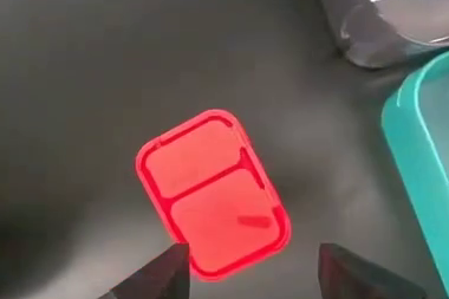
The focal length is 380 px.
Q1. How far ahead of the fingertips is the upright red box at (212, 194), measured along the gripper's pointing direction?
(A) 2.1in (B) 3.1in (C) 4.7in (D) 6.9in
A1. A

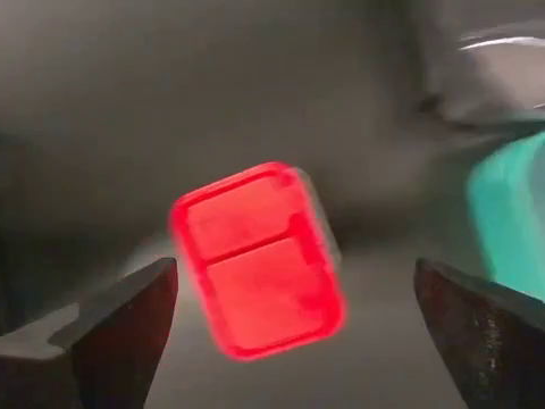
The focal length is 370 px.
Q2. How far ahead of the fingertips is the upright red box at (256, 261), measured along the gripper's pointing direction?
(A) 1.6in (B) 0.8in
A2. B

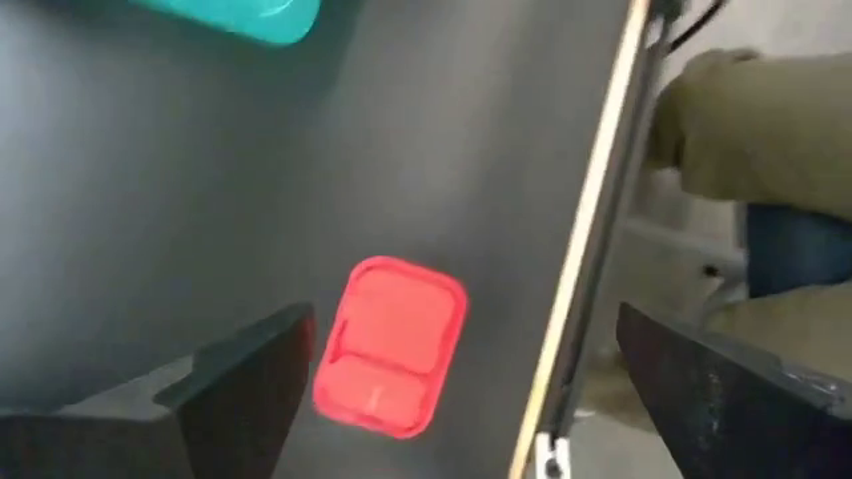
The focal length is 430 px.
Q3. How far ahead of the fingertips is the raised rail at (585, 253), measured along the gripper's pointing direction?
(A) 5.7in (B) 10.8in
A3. A

